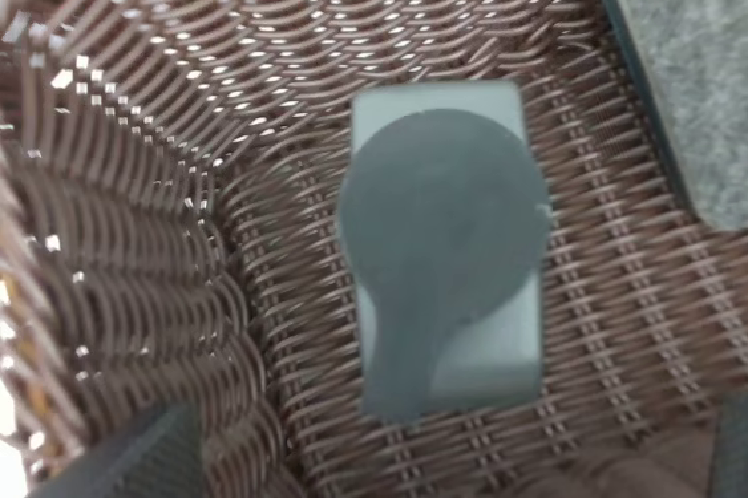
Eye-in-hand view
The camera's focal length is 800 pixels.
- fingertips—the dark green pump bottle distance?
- ~0.026 metres
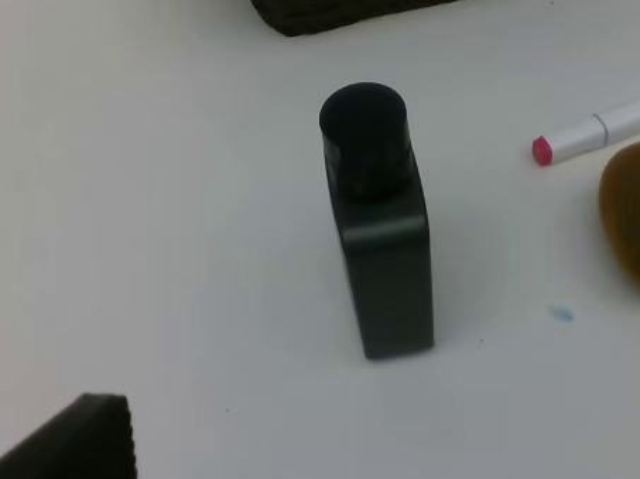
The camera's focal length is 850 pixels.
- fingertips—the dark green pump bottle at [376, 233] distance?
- ~0.197 metres
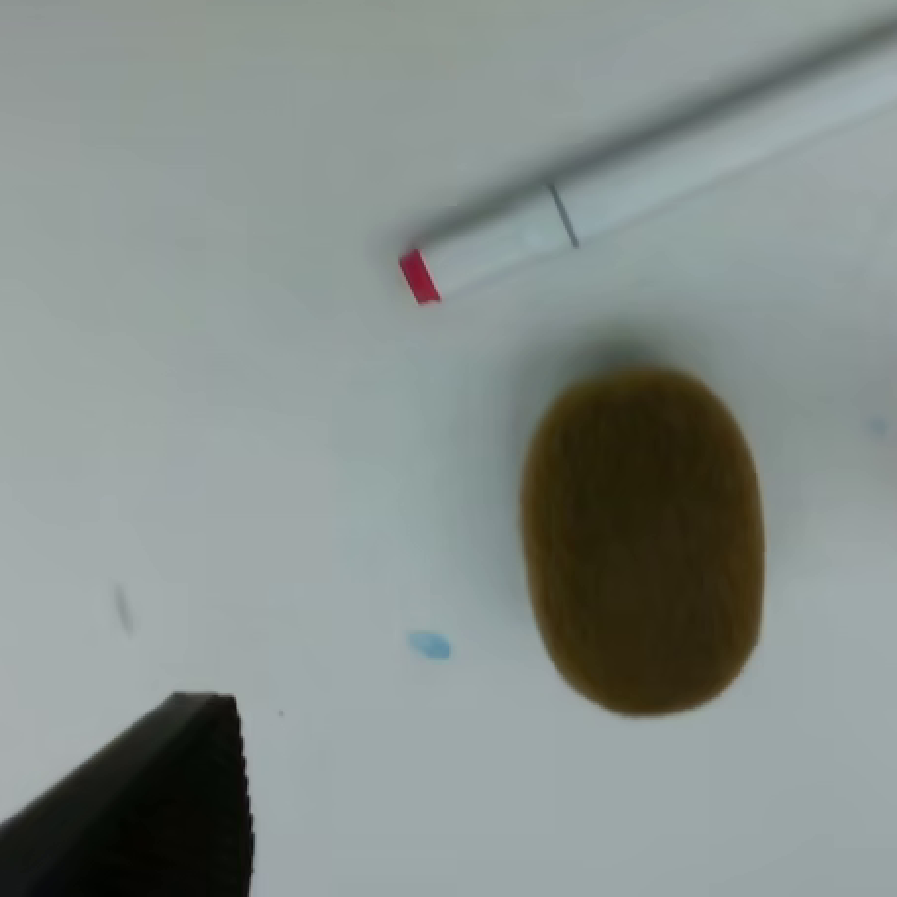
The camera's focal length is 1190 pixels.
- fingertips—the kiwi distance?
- ~0.124 metres
